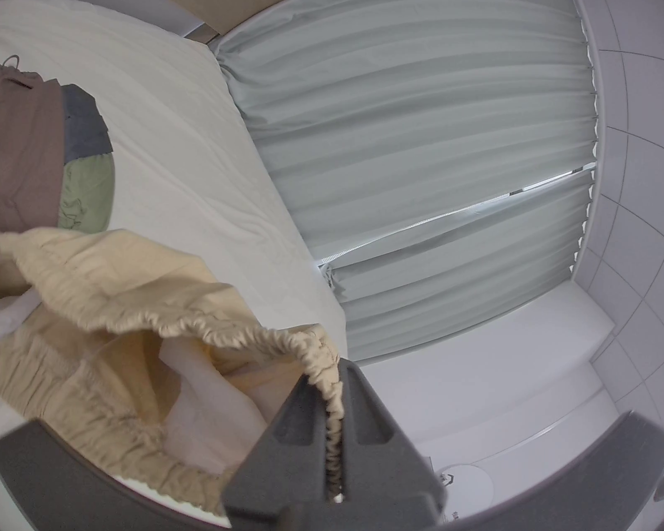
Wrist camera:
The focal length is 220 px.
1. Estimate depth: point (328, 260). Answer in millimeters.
1464
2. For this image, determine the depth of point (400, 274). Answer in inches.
59
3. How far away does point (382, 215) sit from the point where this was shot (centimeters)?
126
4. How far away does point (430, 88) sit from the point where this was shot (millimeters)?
833
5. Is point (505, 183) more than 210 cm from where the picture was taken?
No
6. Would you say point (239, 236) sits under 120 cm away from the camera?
Yes
